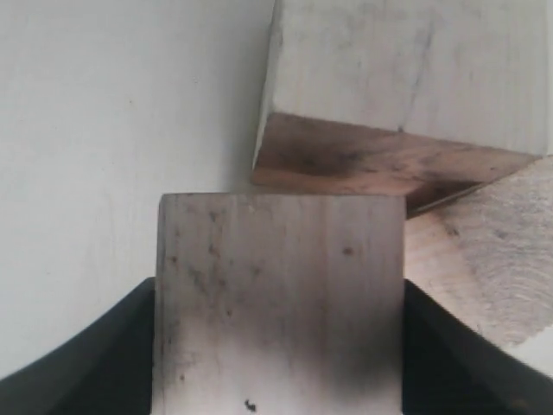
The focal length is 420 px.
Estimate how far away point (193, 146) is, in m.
0.192
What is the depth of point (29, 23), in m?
0.196
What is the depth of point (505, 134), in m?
0.118
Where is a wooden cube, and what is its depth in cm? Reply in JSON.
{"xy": [281, 260], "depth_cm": 9.4}
